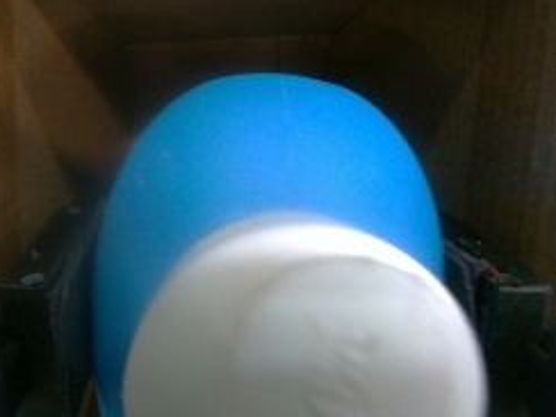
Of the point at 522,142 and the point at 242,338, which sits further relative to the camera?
the point at 522,142

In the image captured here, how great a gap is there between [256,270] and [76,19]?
0.312ft

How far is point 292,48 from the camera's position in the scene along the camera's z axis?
0.743 ft

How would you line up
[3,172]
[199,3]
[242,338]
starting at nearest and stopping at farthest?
1. [242,338]
2. [3,172]
3. [199,3]

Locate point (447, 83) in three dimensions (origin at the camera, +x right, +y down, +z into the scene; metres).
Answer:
(0.032, -0.024, 0.101)

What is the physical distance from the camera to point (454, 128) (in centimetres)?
11.3

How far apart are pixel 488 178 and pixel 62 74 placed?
0.301ft

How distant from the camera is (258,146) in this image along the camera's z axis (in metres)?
0.07

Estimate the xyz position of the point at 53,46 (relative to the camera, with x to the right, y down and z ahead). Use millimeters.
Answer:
(-54, -39, 111)

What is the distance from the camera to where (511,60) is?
0.10 meters

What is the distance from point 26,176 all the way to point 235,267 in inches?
1.70

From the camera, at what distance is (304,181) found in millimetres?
72

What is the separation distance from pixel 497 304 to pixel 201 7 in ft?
0.44

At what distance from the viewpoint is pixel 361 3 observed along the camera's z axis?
170 millimetres

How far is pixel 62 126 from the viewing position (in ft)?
0.33

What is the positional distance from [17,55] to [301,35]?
6.08 inches

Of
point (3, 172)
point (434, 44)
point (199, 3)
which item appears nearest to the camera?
point (3, 172)

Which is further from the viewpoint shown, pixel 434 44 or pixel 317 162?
pixel 434 44

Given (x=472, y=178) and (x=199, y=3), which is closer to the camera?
(x=472, y=178)

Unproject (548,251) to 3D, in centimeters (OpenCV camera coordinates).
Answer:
(3.6, 0.6, 7.3)

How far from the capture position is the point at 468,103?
0.11 metres

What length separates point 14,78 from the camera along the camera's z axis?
8.7 centimetres

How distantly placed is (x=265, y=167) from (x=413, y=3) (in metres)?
0.07
